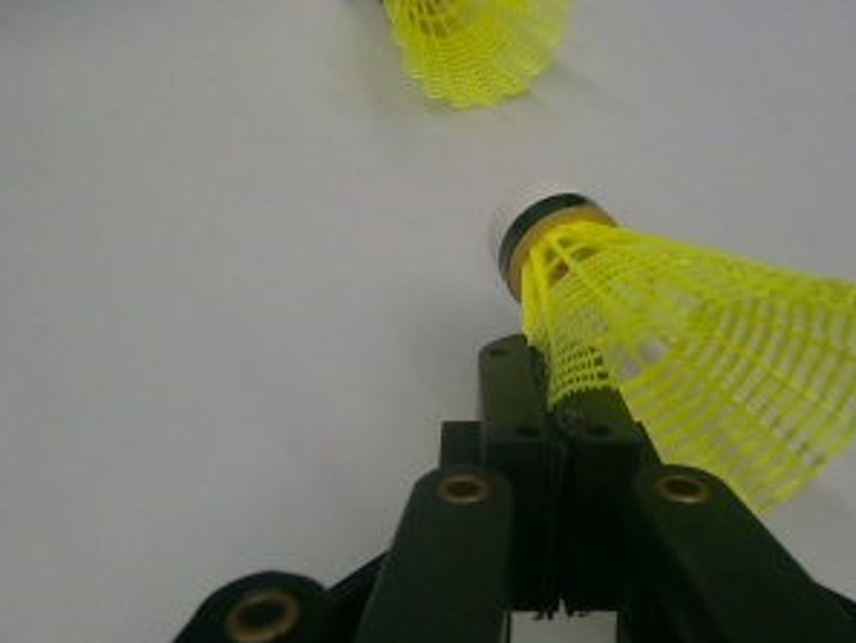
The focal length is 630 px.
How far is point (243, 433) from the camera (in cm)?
14.3
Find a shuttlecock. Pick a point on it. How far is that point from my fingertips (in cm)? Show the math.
Where the fingertips would meet: pixel (529, 393), depth ~ 11.2 cm
Shuttlecock: pixel (479, 44), depth ~ 23.7 cm
Ahead = object depth - fingertip depth = 23.7 - 11.2 = 12.5 cm
Right of the fingertips ~ -0.8 cm
Down from the fingertips ~ -12.4 cm
Distance = sqrt(ahead**2 + right**2 + down**2) = sqrt(12.5**2 + (-0.8)**2 + (-12.4)**2) = 17.6 cm
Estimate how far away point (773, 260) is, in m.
0.19
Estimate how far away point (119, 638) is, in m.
0.12
